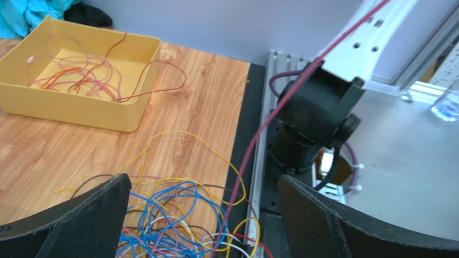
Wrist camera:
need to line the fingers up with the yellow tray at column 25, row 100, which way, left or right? left
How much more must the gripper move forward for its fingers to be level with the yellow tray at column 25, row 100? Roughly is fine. ~20 centimetres
